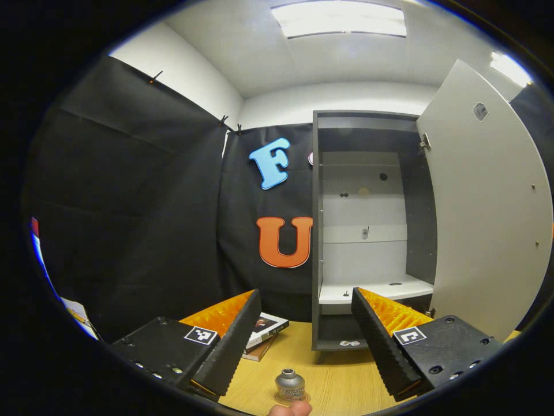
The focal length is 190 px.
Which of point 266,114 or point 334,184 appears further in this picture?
point 266,114

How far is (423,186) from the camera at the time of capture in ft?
1.462

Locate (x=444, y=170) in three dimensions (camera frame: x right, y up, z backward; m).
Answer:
(0.419, 0.116, -0.320)

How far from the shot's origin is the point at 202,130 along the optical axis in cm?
96.8

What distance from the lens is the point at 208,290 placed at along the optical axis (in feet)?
2.848

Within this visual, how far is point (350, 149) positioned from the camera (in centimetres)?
69.4

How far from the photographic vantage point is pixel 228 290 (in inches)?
37.38

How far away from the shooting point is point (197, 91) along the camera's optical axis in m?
1.335

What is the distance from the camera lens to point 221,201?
1045 millimetres

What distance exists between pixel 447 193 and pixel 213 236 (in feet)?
3.405

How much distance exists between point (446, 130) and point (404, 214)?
16.87 inches

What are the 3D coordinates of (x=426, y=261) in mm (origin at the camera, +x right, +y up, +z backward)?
(447, -191, -408)

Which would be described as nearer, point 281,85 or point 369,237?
point 369,237

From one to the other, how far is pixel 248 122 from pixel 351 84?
127.7 cm

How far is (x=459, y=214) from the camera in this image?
0.263 meters

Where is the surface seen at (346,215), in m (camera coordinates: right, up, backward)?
(0.265, -0.034, -0.670)

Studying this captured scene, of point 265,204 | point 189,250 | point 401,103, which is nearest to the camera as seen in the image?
point 189,250

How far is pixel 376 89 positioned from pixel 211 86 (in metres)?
1.786

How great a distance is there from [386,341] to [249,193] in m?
1.024

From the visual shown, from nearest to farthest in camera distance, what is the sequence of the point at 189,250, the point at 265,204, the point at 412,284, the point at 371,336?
the point at 371,336, the point at 412,284, the point at 189,250, the point at 265,204

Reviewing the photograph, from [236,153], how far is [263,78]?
1.456m

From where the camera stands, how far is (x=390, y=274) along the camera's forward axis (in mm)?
573

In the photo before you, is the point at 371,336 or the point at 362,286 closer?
the point at 371,336
